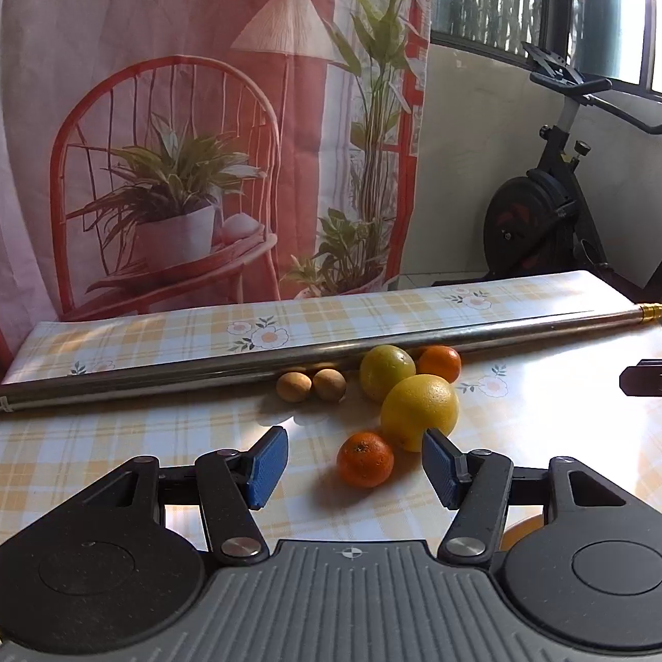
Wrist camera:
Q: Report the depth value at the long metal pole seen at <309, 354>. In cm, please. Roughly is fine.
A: 33 centimetres
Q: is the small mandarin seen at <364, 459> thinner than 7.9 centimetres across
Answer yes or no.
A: yes
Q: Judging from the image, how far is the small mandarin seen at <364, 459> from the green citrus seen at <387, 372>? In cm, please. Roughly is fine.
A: 8 centimetres
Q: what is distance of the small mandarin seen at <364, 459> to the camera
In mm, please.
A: 240 millimetres
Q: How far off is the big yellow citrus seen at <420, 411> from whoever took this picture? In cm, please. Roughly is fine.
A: 26 centimetres
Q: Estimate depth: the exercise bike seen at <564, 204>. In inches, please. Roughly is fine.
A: 40 inches
